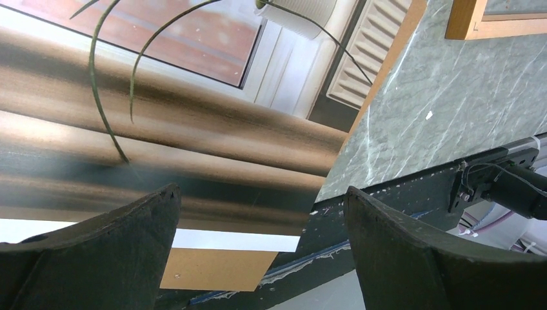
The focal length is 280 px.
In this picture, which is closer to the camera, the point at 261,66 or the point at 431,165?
the point at 261,66

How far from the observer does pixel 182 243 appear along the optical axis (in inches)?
8.71

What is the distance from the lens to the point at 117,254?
0.089 metres

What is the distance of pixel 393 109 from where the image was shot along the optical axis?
0.273 metres

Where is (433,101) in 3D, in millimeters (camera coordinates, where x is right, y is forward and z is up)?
(172, 295, 59)

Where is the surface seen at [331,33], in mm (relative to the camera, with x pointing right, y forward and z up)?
(42, 197, 88)

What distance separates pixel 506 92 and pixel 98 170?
1.490 ft

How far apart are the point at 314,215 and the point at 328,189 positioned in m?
0.031

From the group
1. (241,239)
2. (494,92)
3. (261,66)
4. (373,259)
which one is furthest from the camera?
(494,92)

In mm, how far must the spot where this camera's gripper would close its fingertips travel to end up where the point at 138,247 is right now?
66

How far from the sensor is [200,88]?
6.95 inches

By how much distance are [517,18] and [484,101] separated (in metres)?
0.098

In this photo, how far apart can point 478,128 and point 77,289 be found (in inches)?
17.11

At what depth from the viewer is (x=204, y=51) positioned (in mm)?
168

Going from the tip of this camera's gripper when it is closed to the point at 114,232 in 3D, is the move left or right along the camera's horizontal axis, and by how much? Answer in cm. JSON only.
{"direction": "left", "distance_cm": 4.4}

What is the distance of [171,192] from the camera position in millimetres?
134

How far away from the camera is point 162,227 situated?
12.4 cm

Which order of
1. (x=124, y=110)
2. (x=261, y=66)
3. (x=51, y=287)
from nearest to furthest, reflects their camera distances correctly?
1. (x=51, y=287)
2. (x=124, y=110)
3. (x=261, y=66)

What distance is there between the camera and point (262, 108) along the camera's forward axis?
200mm

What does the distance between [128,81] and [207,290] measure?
195 millimetres

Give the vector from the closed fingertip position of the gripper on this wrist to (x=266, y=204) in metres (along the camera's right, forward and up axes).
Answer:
(0.001, 0.090, -0.023)

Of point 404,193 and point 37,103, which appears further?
point 404,193

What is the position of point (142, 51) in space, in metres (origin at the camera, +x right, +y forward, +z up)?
(-0.073, 0.155, 0.059)

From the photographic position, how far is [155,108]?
171 millimetres

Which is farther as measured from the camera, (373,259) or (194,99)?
(194,99)

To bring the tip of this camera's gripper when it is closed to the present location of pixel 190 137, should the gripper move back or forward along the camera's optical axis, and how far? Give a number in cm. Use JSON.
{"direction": "forward", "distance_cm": 3.9}

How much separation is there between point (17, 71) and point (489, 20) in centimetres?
35.3
